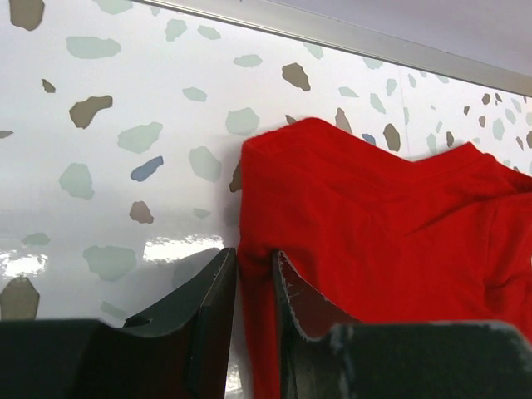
- the red cloth at [401, 240] along-axis offset from the fingertips (meters): 0.03
- L/R offset from the jaws to the red cloth at [401, 240] (meters; use signs: + is right): 0.09
